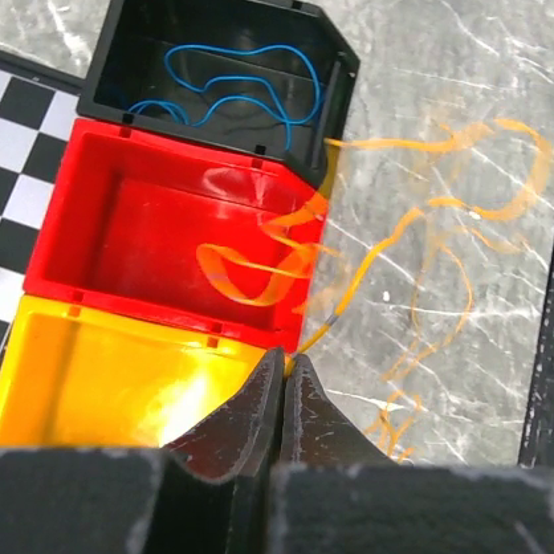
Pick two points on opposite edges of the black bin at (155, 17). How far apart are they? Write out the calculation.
Physical span ≈ 18.2 cm
Edge pixels: (102, 31), (348, 106)
Apparent span = sqrt((348 - 102)^2 + (106 - 31)^2) = 257 px
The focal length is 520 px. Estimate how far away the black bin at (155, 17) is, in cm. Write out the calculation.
Distance from the camera = focal length * physical span / apparent span = 520 * 18.2 / 257 = 36.8 cm
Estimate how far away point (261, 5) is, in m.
0.363
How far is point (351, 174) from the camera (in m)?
0.433
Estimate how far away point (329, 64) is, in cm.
40.7
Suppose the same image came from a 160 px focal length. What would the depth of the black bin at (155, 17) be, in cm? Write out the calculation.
Distance from the camera = focal length * physical span / apparent span = 160 * 18.2 / 257 = 11.3 cm
